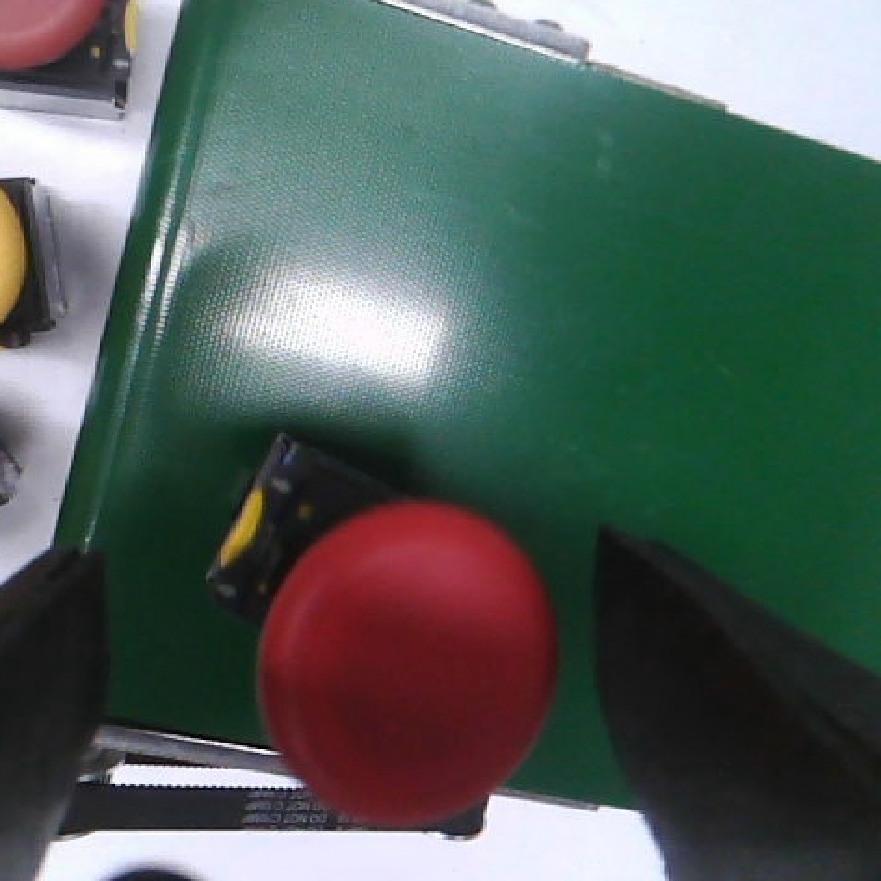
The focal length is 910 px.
The breadth of the glossy red button near (411, 638) is about 4.1 cm.
